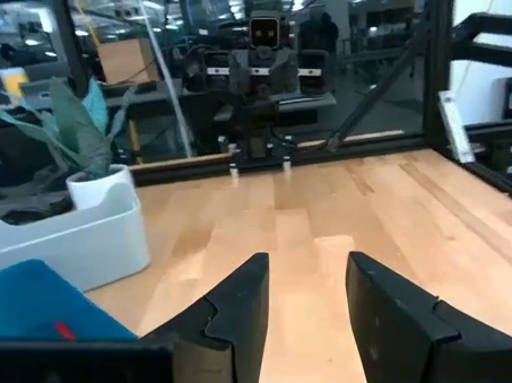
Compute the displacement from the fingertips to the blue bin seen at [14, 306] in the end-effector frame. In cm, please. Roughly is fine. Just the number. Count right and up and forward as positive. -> [-27, -16, 21]
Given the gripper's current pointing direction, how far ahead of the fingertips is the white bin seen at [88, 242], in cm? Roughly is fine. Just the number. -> 27
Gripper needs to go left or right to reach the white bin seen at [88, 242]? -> left
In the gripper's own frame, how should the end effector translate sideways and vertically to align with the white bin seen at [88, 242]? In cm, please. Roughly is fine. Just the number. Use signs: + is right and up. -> [-22, -12]
